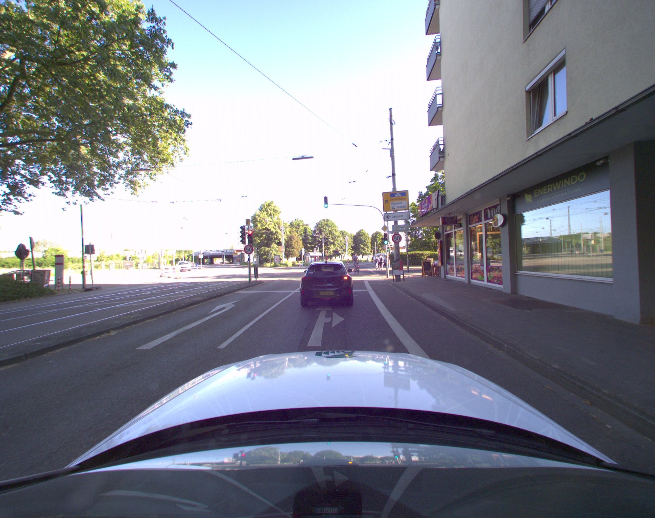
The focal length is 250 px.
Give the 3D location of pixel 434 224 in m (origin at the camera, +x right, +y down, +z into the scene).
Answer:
(6.31, -2.02, 15.12)

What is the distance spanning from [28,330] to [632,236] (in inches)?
497

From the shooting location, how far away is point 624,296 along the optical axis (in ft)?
14.8

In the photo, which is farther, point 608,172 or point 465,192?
point 465,192

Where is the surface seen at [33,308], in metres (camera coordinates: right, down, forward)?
(-10.75, 1.81, 8.81)

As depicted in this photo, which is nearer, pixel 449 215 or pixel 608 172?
pixel 608 172

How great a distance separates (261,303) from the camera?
28.4ft

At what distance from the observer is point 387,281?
50.8 ft

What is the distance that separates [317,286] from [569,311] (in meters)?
6.05

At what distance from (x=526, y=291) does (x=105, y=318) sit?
39.7ft

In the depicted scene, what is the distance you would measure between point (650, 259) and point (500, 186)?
3408 millimetres

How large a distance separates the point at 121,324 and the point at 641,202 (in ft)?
35.1

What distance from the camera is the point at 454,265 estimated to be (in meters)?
12.6

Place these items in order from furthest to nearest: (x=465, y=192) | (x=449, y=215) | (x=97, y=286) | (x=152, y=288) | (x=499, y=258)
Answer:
(x=97, y=286), (x=152, y=288), (x=449, y=215), (x=499, y=258), (x=465, y=192)

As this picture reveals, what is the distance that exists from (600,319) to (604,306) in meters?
0.65

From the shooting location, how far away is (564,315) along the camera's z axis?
5.00 m

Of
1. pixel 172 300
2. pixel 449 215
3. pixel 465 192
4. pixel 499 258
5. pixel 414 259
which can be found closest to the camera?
pixel 465 192

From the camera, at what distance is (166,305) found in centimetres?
771

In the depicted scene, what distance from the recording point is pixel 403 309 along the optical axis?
7.07 metres

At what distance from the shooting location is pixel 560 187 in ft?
19.5

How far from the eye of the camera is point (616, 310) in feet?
15.3

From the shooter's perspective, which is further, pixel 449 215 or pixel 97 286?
pixel 97 286

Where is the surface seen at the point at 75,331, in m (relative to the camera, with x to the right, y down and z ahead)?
(-5.15, 1.47, 4.91)
